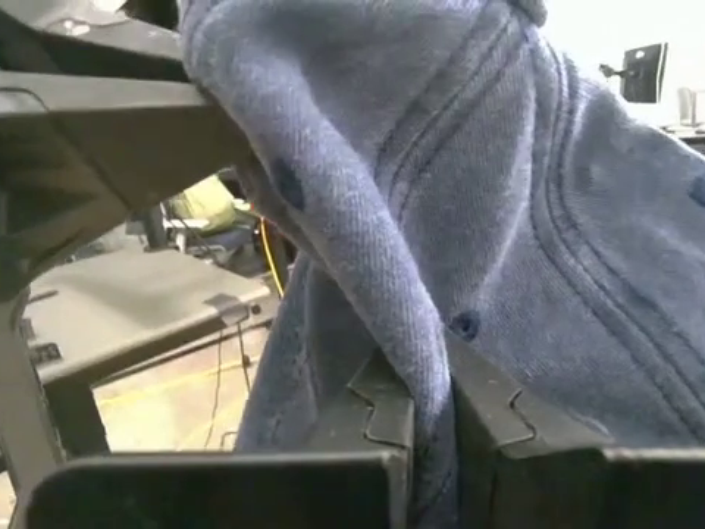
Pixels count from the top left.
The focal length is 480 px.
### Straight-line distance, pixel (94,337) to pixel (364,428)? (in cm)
91.2

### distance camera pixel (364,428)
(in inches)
2.5

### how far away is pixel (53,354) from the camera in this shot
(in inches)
31.4

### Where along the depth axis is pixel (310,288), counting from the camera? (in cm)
11.8

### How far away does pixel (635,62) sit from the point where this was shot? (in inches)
97.1

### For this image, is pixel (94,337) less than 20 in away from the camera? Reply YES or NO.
NO

